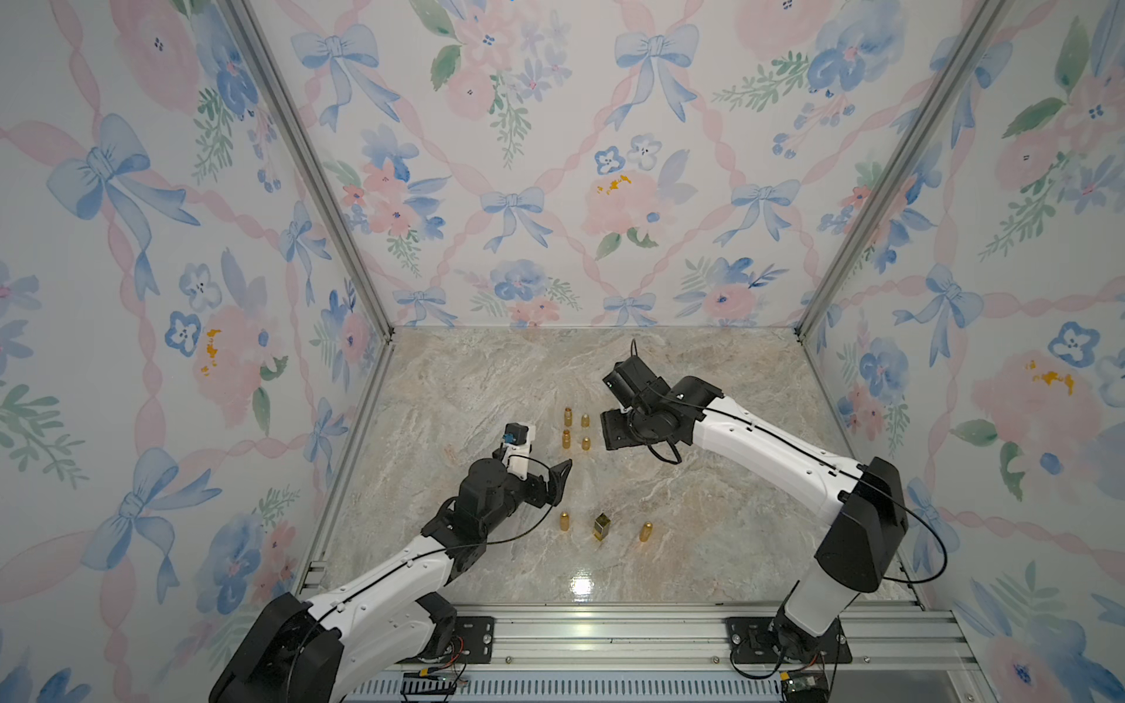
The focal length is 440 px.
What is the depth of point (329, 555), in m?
0.854
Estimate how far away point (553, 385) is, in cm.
111.4
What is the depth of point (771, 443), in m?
0.508
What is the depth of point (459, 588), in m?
0.814
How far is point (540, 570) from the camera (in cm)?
83.6
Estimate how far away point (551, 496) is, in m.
0.746
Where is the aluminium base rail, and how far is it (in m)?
(705, 649), 0.756 m
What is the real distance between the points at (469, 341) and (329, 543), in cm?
58.1
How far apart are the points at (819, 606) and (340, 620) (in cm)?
59.4
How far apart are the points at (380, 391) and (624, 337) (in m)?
0.665
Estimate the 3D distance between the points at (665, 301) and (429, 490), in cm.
77.3
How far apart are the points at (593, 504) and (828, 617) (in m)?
0.446
